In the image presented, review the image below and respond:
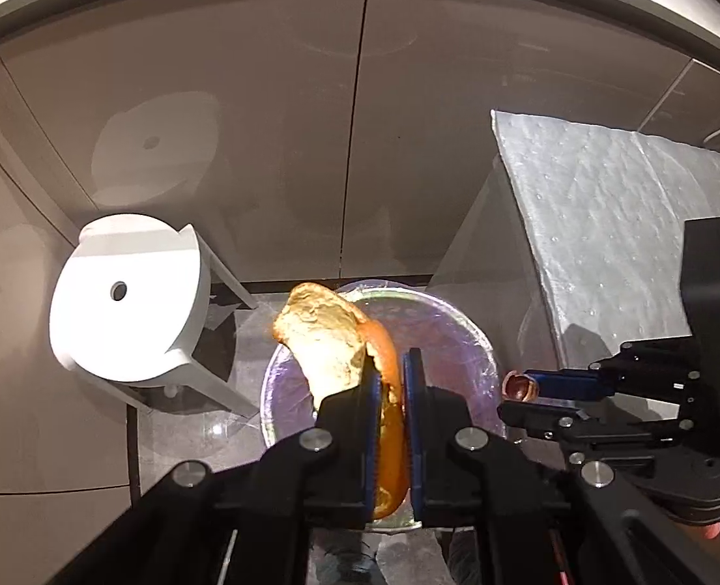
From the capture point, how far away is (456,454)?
77 mm

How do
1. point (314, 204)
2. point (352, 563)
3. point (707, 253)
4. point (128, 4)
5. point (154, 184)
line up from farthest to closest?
point (352, 563) > point (314, 204) > point (154, 184) > point (128, 4) > point (707, 253)

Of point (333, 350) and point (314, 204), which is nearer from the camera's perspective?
point (333, 350)

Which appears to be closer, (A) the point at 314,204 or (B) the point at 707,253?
(B) the point at 707,253

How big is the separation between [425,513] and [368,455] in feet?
0.059

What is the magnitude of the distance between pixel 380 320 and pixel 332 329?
0.348 meters

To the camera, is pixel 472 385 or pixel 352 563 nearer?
pixel 472 385

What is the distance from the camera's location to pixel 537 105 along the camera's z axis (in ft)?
1.491

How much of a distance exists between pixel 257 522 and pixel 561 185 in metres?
0.370

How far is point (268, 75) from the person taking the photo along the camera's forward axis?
1.311ft

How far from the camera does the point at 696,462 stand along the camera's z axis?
107mm

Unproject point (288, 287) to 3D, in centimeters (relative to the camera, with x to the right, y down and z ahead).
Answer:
(-17.8, -1.1, 99.8)

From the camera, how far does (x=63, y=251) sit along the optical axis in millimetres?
586

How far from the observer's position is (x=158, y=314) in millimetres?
548

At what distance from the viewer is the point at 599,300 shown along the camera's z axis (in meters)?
0.290

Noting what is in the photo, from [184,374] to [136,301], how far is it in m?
0.133

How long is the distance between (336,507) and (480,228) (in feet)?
1.539

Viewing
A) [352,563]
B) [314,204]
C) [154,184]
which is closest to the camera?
[154,184]

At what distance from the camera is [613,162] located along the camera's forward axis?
1.161 ft

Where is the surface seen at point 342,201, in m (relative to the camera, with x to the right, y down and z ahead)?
(-0.030, -0.151, 0.656)

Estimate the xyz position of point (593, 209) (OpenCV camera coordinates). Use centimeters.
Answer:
(21.9, -7.6, 32.6)

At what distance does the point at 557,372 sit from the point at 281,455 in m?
0.193

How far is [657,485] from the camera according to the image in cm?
10.8
